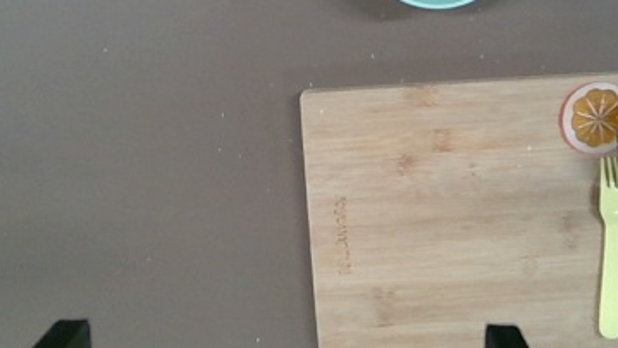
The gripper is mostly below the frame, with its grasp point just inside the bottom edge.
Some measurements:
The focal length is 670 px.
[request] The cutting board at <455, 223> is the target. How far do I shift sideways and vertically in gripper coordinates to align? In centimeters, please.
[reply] The gripper should go 11.0cm right and 8.6cm down.
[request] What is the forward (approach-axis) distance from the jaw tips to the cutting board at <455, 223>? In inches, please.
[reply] About 14.6in along the axis.
